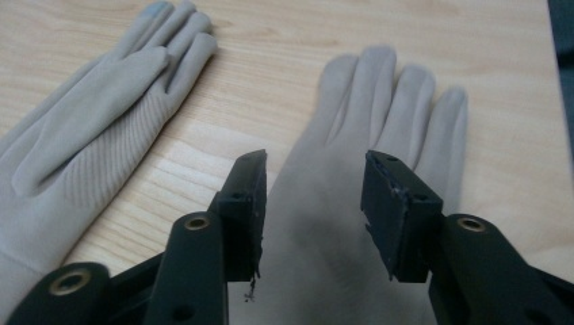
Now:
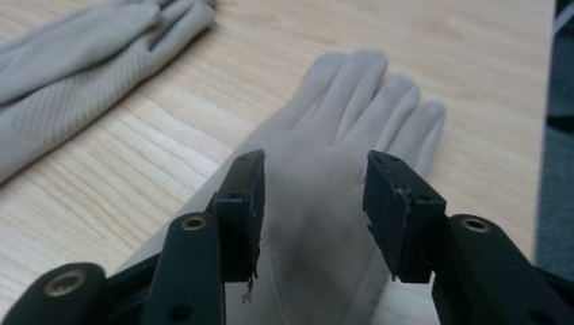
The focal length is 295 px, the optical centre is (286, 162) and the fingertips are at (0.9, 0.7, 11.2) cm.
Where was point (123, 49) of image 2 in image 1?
[142, 97]
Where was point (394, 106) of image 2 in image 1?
[416, 99]
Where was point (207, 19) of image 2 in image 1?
[211, 48]
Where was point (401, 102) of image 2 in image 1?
[420, 93]
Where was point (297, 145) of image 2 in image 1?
[337, 160]
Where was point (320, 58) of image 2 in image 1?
[330, 64]
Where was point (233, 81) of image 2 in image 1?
[252, 105]
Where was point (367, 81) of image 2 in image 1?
[384, 79]
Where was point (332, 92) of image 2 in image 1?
[355, 98]
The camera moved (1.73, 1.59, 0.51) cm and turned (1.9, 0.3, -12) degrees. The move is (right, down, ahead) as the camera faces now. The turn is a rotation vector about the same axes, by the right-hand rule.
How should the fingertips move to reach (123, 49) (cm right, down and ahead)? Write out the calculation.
Same point in image 1: (142, 97)
Lens distortion: small
With the camera's turn undone = (142, 97) rotated by (-1.9, -0.3, 12) degrees = (157, 79)
Disparity in x = 157 - 123 = 34 px
Pixels from centre = 157 - 286 = -129 px
Depth = (focal length * move right - pixels from centre * move ahead) / disparity = (295 * 1.73 - (-129) * 0.51) / 34 = (510.35 - (-65.79)) / 34 = 576.14 / 34 = 16.9 cm
Right of the camera = (x - centre x) * depth / focal length = (123 - 286) * 16.9 / 295 = -9.3 cm
Down from the camera = (y - centre y) * depth / focal length = (49 - 162) * 16.9 / 295 = -6.5 cm
Offset = (right, down, depth) - fingertips = (-9.3, -6.5, 16.9) - (0.9, 0.7, 11.2) = (-10.2, -7.2, 5.7) cm
Would closing now pinch that exact spot? no
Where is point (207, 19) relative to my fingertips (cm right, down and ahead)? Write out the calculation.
Same point in image 1: (211, 48)
Lens distortion: small
With the camera's turn undone = (211, 48) rotated by (-1.9, -0.3, 12) degrees = (234, 46)
Disparity in x = 234 - 207 = 27 px
Pixels from centre = 234 - 286 = -52 px
Depth = (focal length * move right - pixels from centre * move ahead) / disparity = (295 * 1.73 - (-52) * 0.51) / 27 = (510.35 - (-26.52)) / 27 = 536.87 / 27 = 19.9 cm
Right of the camera = (x - centre x) * depth / focal length = (207 - 286) * 19.9 / 295 = -5.3 cm
Down from the camera = (y - centre y) * depth / focal length = (19 - 162) * 19.9 / 295 = -9.6 cm
Offset = (right, down, depth) - fingertips = (-5.3, -9.6, 19.9) - (0.9, 0.7, 11.2) = (-6.2, -10.3, 8.7) cm
Would closing now pinch that exact spot? no
